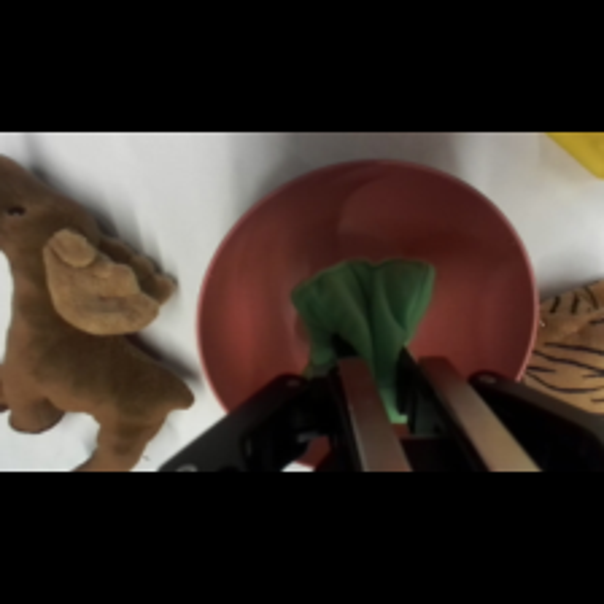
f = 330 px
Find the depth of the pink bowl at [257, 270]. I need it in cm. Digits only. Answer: 19.5
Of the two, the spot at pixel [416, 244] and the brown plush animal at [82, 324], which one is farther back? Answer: spot at pixel [416, 244]
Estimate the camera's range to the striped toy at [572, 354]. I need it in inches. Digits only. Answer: 7.3
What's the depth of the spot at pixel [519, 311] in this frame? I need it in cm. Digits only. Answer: 17.2
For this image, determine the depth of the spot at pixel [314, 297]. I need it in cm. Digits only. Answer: 14.4
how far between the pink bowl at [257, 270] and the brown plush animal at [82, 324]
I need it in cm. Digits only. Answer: 9.5
